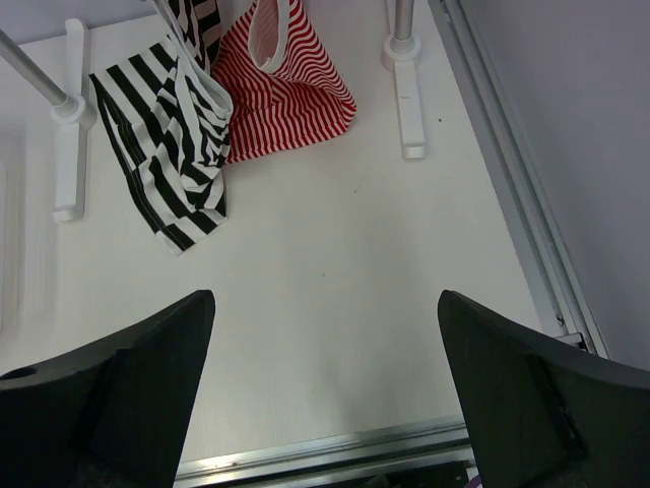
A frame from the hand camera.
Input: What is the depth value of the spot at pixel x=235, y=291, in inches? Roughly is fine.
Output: 20 inches
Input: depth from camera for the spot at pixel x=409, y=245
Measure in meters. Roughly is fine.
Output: 0.51 meters
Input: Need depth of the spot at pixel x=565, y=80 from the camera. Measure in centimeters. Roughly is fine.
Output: 45 centimeters
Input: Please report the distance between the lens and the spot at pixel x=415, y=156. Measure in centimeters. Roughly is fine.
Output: 53 centimeters
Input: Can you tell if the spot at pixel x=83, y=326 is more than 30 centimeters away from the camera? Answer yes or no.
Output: yes
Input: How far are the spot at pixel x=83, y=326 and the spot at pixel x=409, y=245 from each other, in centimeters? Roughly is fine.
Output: 43 centimeters
